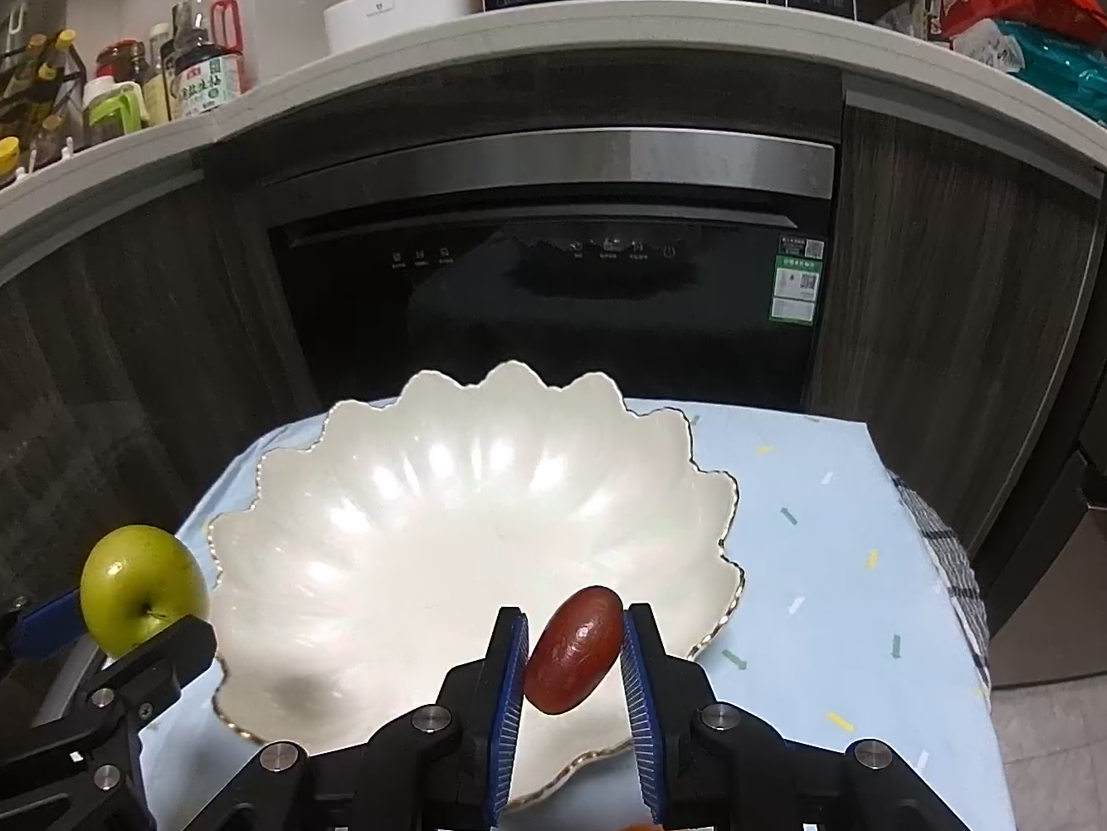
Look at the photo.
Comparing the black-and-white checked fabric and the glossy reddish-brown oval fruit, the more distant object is the black-and-white checked fabric.
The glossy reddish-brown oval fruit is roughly 17 mm across.
